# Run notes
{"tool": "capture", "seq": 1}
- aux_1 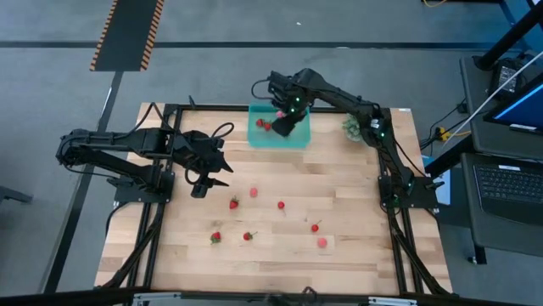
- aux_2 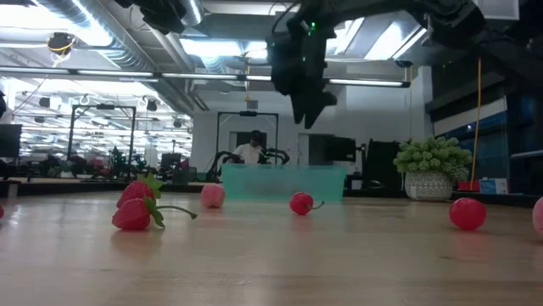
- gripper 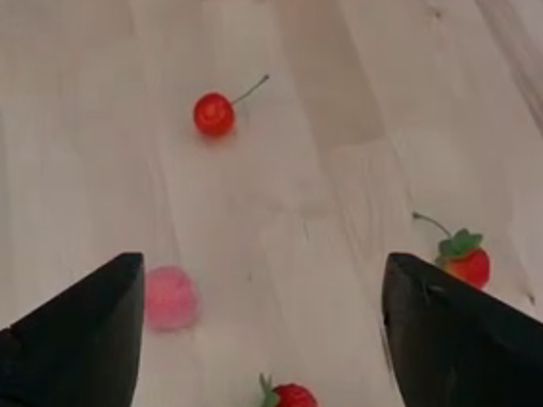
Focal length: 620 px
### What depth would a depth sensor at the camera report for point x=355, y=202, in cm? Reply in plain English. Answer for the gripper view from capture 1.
Point x=355, y=202 lies at roughly 37.5 cm from the camera.

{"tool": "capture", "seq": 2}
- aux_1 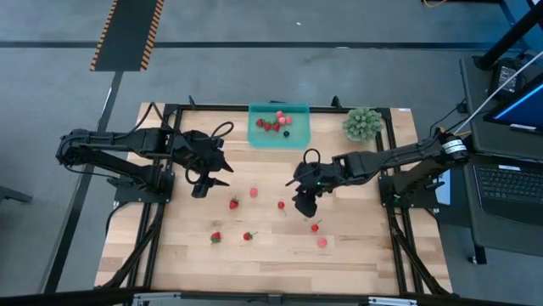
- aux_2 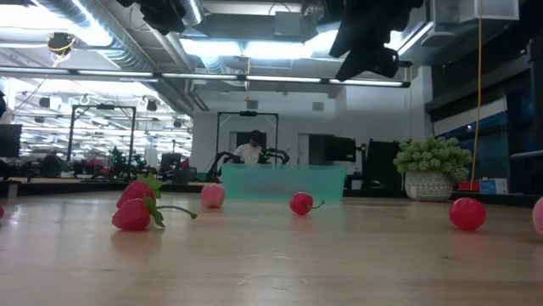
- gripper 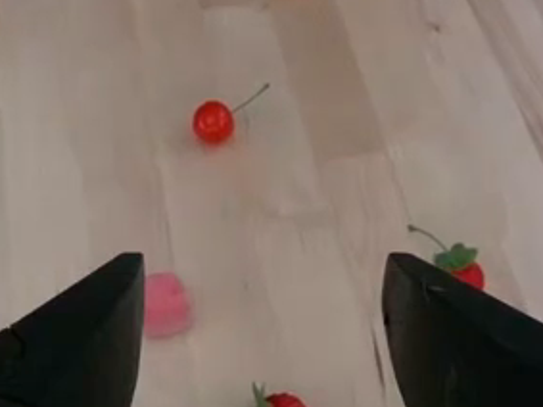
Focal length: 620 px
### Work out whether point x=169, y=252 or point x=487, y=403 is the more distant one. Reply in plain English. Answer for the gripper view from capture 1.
Between point x=169, y=252 and point x=487, y=403, the greater distance from the camera belongs to point x=169, y=252.

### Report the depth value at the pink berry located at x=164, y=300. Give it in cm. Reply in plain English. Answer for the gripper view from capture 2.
From the lens, the pink berry located at x=164, y=300 is about 32.0 cm away.

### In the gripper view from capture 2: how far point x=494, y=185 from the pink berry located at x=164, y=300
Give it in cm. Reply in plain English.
Measured in 3D, the distance from point x=494, y=185 to the pink berry located at x=164, y=300 is 21.4 cm.

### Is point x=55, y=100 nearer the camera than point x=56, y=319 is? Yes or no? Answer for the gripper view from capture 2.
no

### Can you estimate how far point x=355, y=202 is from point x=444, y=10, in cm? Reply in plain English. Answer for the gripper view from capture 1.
A straight line from point x=444, y=10 to point x=355, y=202 would be 16.4 cm long.

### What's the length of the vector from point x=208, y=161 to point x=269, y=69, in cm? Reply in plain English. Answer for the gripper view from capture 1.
Taking depth into account, point x=208, y=161 and point x=269, y=69 are 7.9 cm apart.

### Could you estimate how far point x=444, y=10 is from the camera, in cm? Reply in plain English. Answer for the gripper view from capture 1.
Point x=444, y=10 lies at roughly 43.9 cm from the camera.

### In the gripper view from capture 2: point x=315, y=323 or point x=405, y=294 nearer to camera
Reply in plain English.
Between point x=315, y=323 and point x=405, y=294, the lens is nearest to point x=405, y=294.

